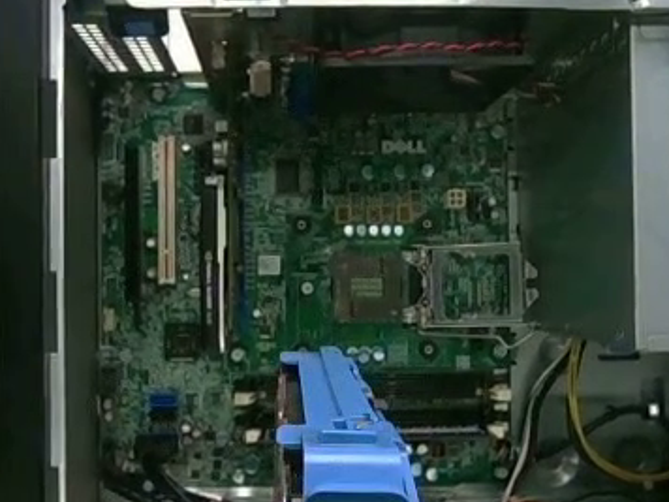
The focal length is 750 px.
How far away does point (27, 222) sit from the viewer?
279 millimetres

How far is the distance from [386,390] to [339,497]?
317 mm

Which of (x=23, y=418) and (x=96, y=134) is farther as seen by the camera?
(x=96, y=134)

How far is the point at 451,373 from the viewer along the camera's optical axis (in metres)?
0.44

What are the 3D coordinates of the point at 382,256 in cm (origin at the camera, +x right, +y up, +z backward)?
(2.8, -0.3, -44.5)

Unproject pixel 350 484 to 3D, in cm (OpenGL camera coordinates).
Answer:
(0.3, -4.0, -12.8)

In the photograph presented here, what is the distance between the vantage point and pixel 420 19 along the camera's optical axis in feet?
0.99

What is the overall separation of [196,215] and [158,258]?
33 mm

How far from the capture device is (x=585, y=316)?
36.2 centimetres

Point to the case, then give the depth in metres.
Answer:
(25, 269), 0.279 metres

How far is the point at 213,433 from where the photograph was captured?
1.428ft

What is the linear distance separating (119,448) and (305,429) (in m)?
0.31

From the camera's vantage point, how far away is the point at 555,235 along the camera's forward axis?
0.40 m

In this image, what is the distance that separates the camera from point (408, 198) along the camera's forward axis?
17.68 inches

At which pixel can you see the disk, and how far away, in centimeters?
(344,455), 13.6 centimeters

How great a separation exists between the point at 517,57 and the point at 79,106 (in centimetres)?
20.2

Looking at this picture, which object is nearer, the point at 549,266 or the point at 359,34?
the point at 359,34

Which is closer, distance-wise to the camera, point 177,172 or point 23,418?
point 23,418

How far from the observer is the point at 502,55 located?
1.024ft
